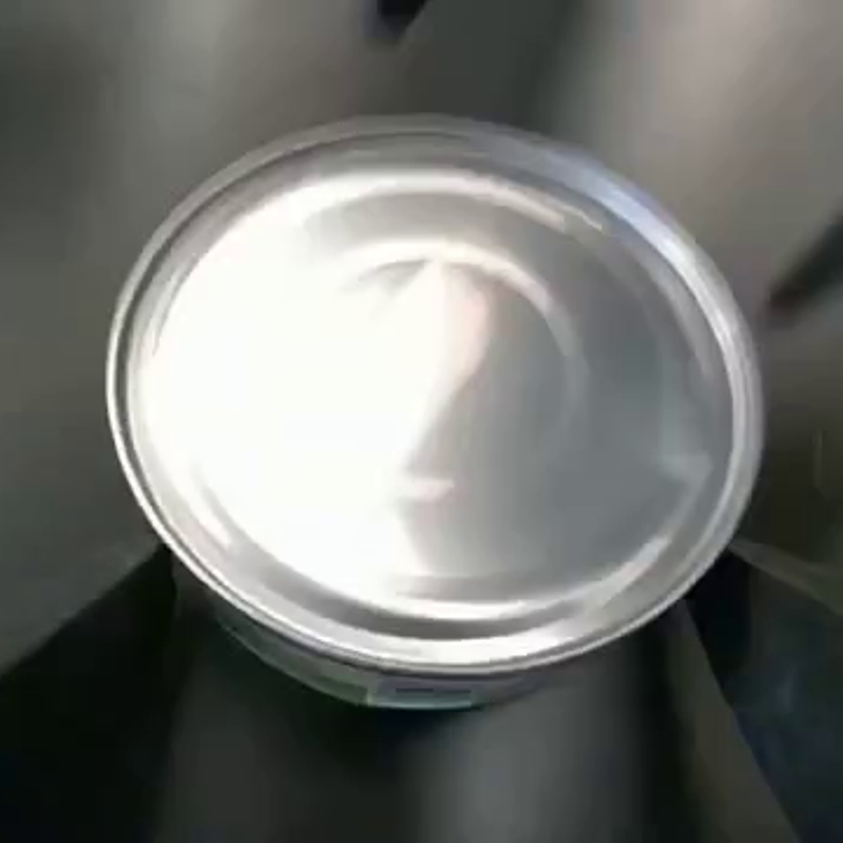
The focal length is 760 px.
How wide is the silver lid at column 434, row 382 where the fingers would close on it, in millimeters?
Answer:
81
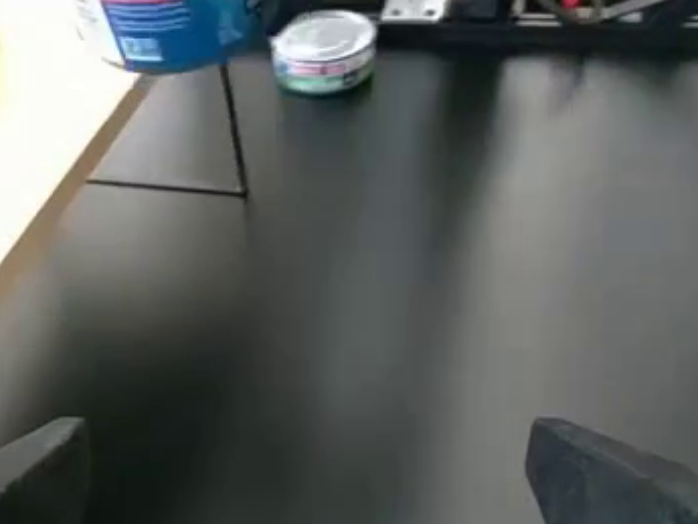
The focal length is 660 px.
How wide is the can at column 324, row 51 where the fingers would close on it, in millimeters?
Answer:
83
